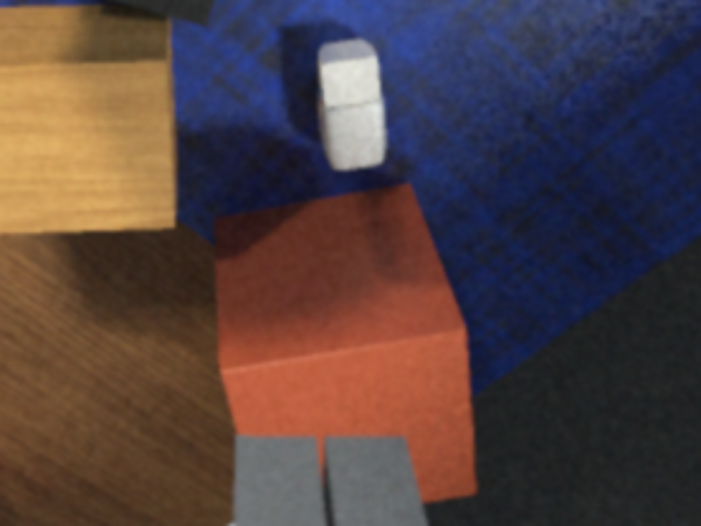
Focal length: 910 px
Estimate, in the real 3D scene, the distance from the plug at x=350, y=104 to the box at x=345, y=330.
6.9 cm

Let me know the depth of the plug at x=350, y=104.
28.0 cm

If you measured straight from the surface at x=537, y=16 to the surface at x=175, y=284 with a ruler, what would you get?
15.7 cm

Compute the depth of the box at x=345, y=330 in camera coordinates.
26.5 cm

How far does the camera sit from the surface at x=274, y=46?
28.1 cm

